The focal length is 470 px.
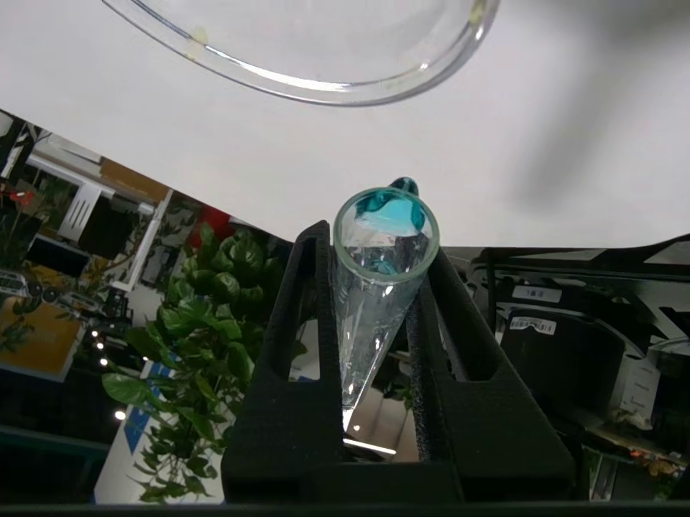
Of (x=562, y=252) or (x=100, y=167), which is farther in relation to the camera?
(x=100, y=167)

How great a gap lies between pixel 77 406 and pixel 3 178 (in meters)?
2.85

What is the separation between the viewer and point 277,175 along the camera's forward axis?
0.33 meters

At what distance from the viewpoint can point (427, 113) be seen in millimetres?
183

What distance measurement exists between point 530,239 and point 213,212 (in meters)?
2.34

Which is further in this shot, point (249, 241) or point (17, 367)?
point (17, 367)

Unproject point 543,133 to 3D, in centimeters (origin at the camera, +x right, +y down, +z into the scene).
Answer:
(7.2, -4.5, 17.0)

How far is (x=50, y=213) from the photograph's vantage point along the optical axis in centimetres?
244.1

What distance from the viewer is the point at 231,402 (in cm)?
226.7

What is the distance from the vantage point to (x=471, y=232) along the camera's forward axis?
30.0 cm

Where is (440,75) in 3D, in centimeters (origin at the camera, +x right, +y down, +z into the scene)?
(1.8, -3.4, 8.7)

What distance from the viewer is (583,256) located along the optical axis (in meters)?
0.31

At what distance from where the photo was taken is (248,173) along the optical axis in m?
0.35

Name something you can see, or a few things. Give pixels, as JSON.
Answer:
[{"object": "clear glass dish", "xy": [318, 67]}]

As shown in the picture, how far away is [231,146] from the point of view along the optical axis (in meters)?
0.30

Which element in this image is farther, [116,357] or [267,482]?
[116,357]

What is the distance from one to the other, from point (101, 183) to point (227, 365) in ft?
3.95

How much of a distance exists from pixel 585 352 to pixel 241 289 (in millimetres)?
1954
